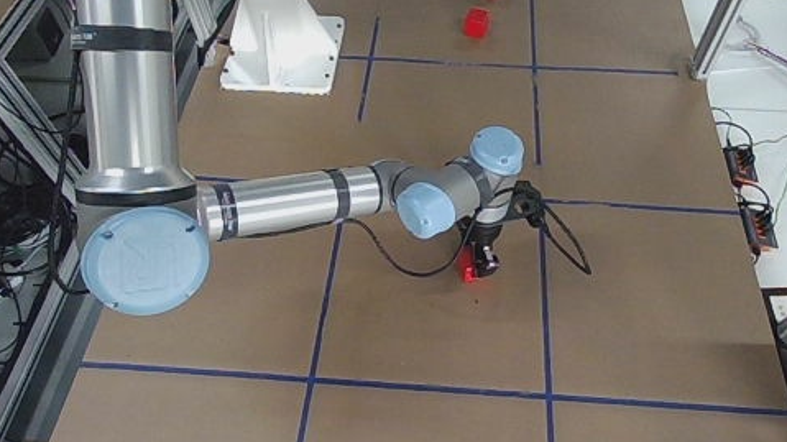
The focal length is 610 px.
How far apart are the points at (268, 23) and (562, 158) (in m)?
0.709
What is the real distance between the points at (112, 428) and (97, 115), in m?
0.618
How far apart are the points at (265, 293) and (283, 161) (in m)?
0.316
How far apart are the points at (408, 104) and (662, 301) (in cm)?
68.9
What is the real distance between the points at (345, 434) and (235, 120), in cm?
74.5
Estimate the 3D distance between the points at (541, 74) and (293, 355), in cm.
86.5
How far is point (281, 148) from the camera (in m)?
1.319
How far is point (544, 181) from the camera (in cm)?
126.6
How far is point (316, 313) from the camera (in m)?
1.093
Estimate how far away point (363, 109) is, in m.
1.388
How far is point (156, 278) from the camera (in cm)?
60.6
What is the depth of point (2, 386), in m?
1.756
